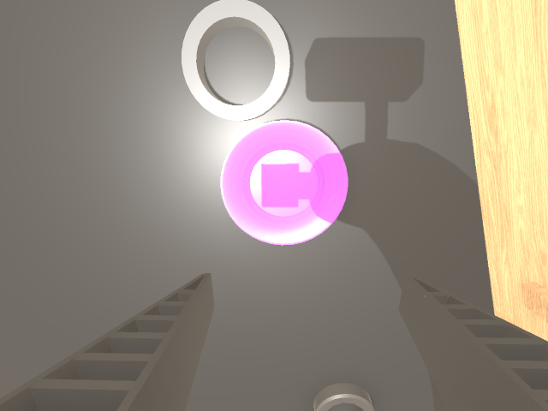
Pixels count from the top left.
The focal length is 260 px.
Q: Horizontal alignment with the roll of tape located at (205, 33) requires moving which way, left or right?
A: Left.
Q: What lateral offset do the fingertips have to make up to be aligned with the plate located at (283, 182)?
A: Left 0.008 m.
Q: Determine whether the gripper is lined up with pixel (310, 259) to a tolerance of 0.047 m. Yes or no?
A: No.
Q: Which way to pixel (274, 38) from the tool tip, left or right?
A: Left.
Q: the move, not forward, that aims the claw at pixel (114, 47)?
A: Left 0.186 m; up 0.139 m.
